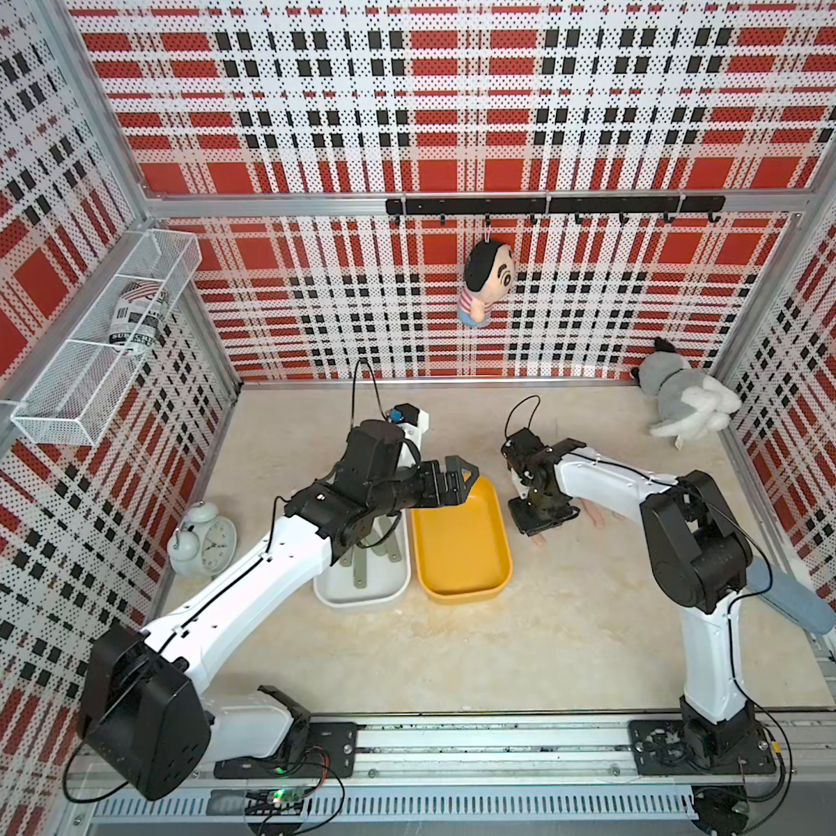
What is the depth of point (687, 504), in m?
0.60
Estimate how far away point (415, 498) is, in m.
0.69
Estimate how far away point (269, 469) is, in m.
1.10
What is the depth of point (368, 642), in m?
0.85
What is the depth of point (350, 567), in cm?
93.7
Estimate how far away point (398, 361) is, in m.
1.26
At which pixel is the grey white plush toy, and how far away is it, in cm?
(692, 404), 104.1 cm
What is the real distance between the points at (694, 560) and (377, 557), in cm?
57.9
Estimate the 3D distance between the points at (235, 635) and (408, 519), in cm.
47.9
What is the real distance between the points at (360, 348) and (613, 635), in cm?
82.1
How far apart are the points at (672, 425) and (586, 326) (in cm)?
30.1
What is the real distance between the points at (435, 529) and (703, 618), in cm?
51.5
